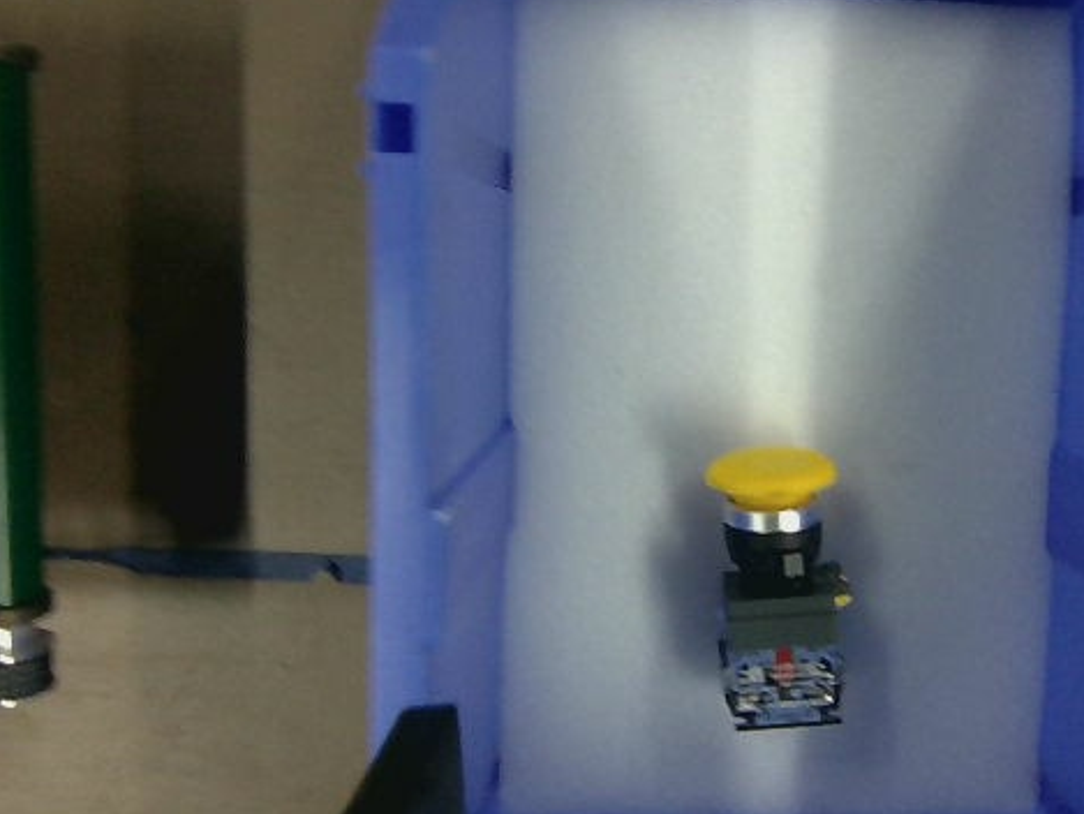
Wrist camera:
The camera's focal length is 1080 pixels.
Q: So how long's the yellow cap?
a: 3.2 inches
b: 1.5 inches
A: b
